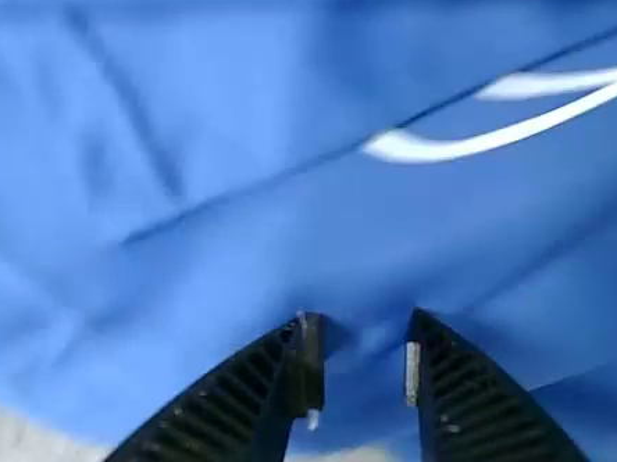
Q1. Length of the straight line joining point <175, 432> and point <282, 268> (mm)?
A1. 45mm

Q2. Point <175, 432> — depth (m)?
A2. 0.096m

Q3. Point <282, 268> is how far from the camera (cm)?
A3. 13.2cm

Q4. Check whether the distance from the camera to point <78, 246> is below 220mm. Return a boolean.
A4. true

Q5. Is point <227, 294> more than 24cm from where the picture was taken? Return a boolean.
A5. false

